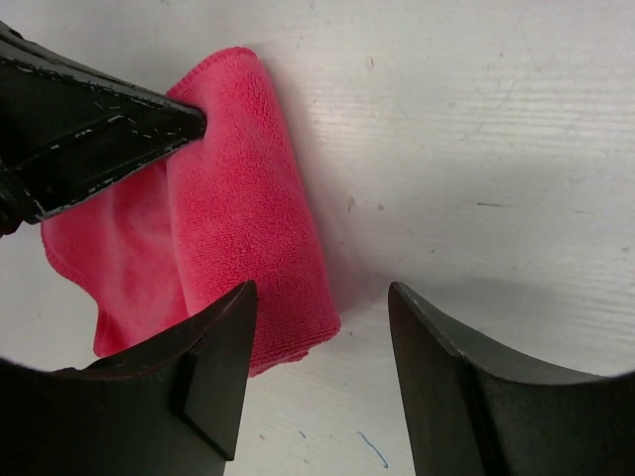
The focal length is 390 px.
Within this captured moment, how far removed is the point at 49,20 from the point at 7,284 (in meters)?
0.228

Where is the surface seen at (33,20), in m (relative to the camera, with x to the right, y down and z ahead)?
(-0.204, -0.157, 0.270)

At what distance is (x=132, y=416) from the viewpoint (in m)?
0.055

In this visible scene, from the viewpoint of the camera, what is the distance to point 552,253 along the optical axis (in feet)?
0.527

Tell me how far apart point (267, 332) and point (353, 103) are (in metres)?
0.113

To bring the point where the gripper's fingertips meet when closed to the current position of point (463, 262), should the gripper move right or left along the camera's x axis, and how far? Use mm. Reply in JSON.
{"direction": "right", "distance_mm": 64}

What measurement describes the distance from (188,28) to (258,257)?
14.3 centimetres

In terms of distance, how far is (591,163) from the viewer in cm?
14.9

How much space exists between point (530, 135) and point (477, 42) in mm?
44

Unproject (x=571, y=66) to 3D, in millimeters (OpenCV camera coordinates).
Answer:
(94, -68, 147)

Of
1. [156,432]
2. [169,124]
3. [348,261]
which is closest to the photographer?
[156,432]

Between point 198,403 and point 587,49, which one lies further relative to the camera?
point 587,49

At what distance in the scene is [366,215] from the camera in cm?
19.2

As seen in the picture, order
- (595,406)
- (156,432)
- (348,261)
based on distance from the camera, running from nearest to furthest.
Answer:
(595,406) < (156,432) < (348,261)

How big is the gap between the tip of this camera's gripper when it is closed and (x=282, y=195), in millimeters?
52

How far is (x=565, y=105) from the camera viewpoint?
0.491ft

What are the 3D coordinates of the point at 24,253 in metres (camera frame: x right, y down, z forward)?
(-0.254, 0.008, 0.326)

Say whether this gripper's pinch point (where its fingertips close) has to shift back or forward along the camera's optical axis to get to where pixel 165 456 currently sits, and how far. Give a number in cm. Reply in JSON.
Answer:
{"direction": "back", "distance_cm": 8.0}

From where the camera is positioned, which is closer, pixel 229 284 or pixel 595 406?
pixel 595 406

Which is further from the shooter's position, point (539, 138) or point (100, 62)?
point (100, 62)

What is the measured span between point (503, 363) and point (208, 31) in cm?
21.9

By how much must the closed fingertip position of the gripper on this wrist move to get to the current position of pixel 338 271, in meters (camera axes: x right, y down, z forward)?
(0.008, -0.004, 0.055)

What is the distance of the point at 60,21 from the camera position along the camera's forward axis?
0.850 ft

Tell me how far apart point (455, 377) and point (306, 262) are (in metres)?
0.107

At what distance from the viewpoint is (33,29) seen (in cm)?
27.2

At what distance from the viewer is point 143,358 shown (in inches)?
3.00

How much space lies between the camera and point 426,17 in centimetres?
16.5
